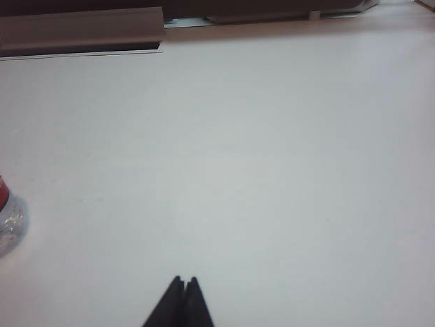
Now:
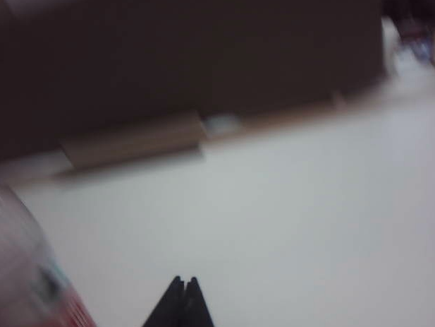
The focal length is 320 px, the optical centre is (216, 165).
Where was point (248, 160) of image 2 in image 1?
[212, 66]
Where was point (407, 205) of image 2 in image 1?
[367, 126]
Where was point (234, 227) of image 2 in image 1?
[189, 130]
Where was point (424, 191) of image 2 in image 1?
[385, 115]
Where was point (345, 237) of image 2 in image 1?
[302, 150]
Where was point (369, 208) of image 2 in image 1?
[329, 125]
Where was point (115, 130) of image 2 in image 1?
[60, 10]
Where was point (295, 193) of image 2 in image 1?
[258, 103]
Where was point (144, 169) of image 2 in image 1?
[94, 61]
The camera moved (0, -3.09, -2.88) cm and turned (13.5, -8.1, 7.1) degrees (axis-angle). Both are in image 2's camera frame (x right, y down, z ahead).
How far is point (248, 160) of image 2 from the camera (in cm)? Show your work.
In image 1: (212, 66)
Lens distortion: small
With the camera's turn undone = (212, 66) rotated by (-13.5, 8.1, -7.1) degrees = (250, 142)
Disparity in y = 142 - 160 = -18 px
Pixels from centre = 142 - 165 = -23 px
Depth = (focal length * move down - pixels from centre * move ahead) / disparity = (320 * (-3.09) - (-23) * (-2.88)) / (-18) = (-988.8 - 66.24) / (-18) = -1055.04 / (-18) = 58.6 cm
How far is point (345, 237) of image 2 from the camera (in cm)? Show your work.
In image 1: (302, 150)
Lens distortion: small
With the camera's turn undone = (302, 150) rotated by (-13.5, 8.1, -7.1) degrees = (356, 213)
Disparity in y = 213 - 237 = -24 px
Pixels from centre = 213 - 165 = 48 px
Depth = (focal length * move down - pixels from centre * move ahead) / disparity = (320 * (-3.09) - 48 * (-2.88)) / (-24) = (-988.8 - (-138.24)) / (-24) = -850.56 / (-24) = 35.4 cm
